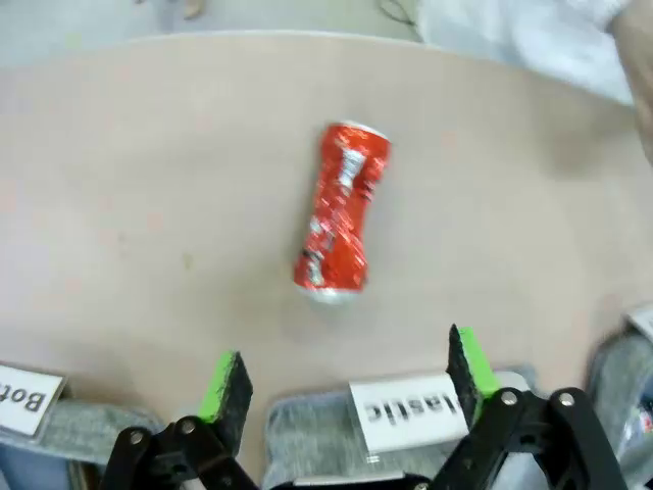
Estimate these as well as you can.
Check if the red can at x=342, y=224 is closer to camera than point x=631, y=320. Answer yes or no. -> yes
Find the distance between point x=207, y=336 and the camera. -> From the viewpoint of this photo, point x=207, y=336 is 0.288 m away.
Roughly how much farther back than point x=17, y=186 is point x=499, y=28? -> In this image, point x=499, y=28 is behind point x=17, y=186 by roughly 0.099 m.
Find the distance between point x=96, y=471 and the camera. -> From the lens, point x=96, y=471 is about 0.264 m away.
How far is point x=566, y=311 from where the picture was taken? -> Point x=566, y=311 sits 0.350 m from the camera.
If you stretched a string from the red can at x=342, y=224 straight to point x=631, y=320, how long would it be? -> The actual distance between the red can at x=342, y=224 and point x=631, y=320 is close to 0.429 m.
